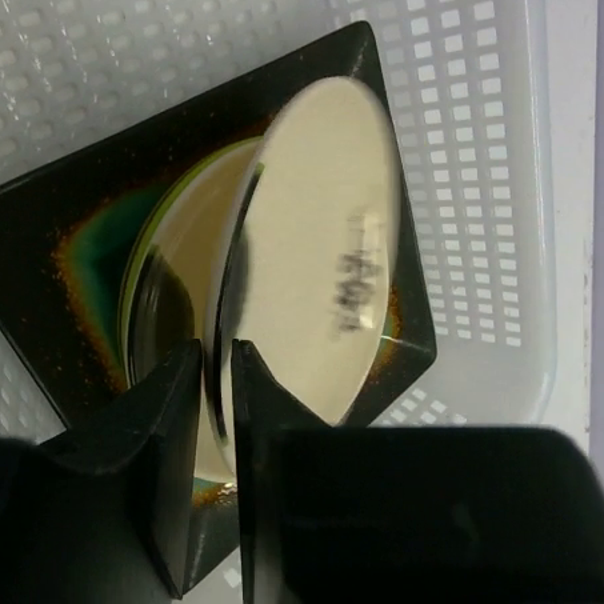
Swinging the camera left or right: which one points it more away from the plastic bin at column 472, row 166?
Left
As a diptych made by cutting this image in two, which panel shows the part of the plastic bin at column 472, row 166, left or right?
Right
